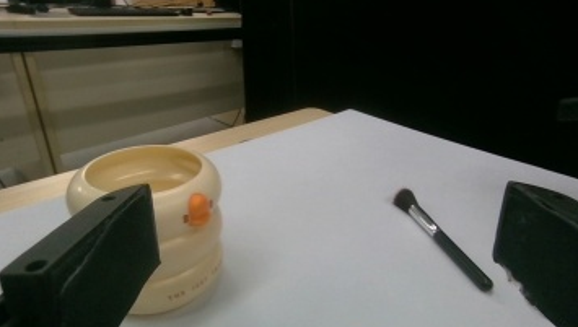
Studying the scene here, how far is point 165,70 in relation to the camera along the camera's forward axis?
159.0 cm

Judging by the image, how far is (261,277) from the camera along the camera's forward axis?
295mm

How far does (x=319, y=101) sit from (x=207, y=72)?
636mm

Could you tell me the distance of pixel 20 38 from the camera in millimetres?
869

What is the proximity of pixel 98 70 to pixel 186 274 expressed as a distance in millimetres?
1400

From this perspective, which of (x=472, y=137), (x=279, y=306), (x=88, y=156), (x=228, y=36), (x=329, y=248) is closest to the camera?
(x=279, y=306)

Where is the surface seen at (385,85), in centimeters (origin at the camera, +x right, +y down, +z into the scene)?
(31.6, -25.7, 116.9)

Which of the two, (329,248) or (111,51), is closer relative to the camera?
(329,248)

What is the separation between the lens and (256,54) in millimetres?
1438

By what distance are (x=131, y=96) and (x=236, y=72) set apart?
583 mm

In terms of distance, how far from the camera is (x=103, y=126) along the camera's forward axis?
147.4 cm

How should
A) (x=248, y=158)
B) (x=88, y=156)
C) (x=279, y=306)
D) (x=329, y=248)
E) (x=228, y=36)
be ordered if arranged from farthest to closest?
(x=88, y=156), (x=228, y=36), (x=248, y=158), (x=329, y=248), (x=279, y=306)

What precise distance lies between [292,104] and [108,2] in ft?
3.134

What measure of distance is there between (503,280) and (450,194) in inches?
5.89

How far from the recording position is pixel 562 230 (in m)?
0.071

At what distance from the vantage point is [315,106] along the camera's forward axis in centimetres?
150.4

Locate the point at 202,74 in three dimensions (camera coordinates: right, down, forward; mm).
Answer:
(-423, -439, 1742)

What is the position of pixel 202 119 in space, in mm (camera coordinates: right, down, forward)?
(-448, -228, 1840)

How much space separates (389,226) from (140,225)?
32.5 cm

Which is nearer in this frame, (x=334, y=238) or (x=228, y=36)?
(x=334, y=238)

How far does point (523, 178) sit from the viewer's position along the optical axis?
49.2cm

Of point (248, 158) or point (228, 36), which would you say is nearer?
point (248, 158)

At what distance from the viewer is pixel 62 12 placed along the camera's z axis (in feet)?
4.642
